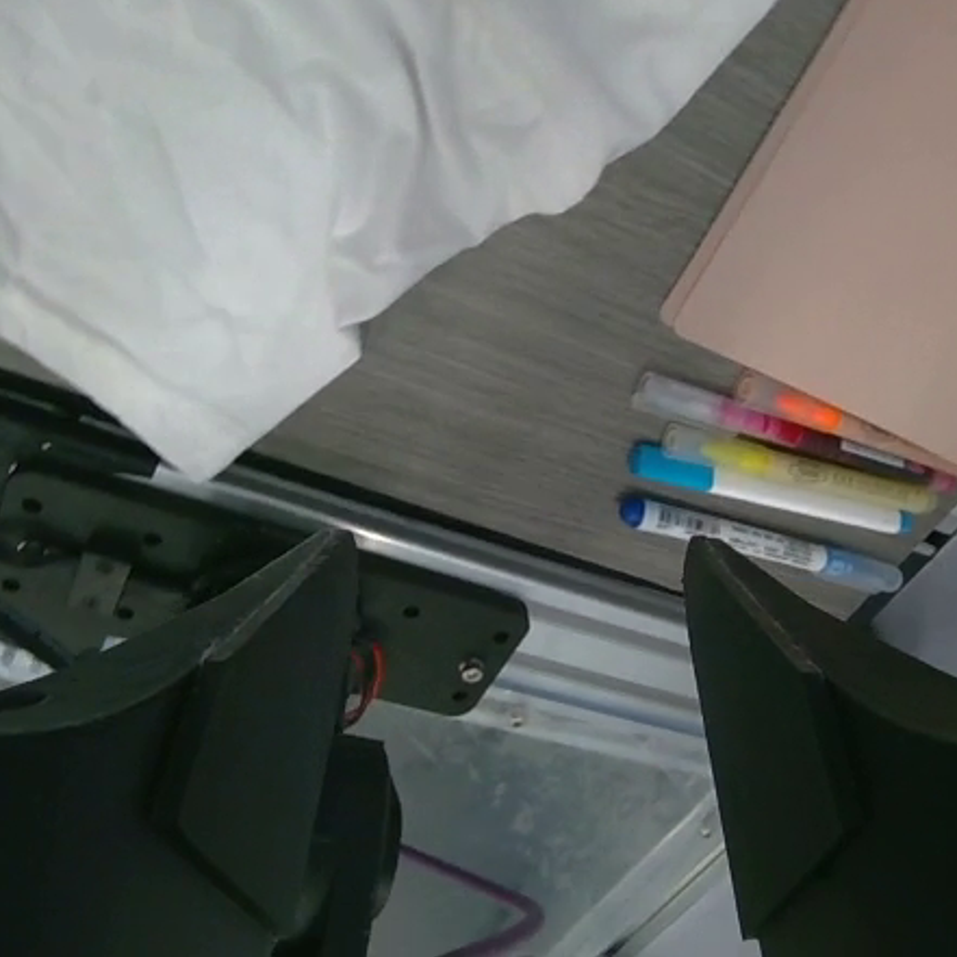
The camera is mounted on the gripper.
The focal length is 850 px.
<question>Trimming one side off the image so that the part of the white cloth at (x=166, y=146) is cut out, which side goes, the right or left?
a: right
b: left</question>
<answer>b</answer>
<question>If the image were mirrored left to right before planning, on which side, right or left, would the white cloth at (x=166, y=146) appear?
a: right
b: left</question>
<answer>a</answer>
